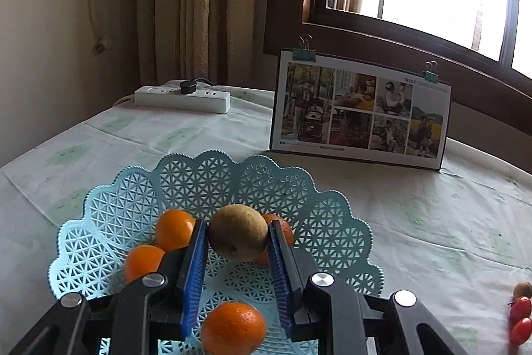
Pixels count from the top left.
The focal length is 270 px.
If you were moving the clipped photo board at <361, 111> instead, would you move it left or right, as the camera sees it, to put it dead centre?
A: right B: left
B
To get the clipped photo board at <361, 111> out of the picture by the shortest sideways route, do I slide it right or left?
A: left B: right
B
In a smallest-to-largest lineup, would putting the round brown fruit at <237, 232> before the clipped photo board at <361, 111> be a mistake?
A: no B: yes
A
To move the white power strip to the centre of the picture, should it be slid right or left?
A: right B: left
A
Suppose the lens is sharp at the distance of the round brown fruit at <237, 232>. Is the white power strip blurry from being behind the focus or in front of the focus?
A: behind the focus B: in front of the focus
A
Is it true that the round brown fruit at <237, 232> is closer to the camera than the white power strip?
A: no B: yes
B
